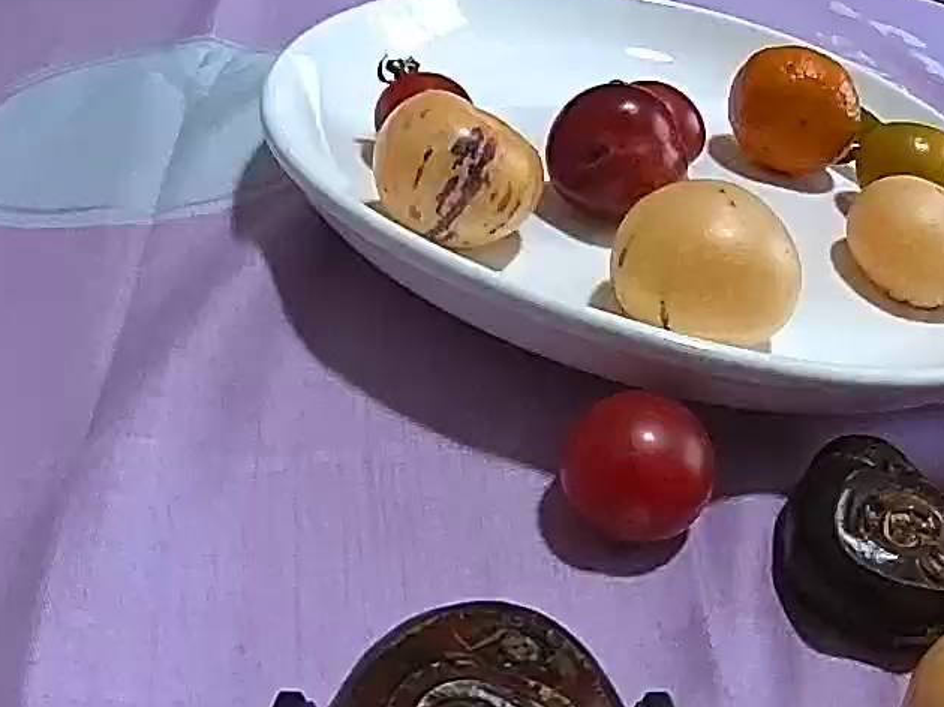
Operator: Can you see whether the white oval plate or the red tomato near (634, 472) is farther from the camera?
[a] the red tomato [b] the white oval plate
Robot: [b]
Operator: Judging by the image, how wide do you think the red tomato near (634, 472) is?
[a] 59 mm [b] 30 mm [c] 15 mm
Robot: [b]
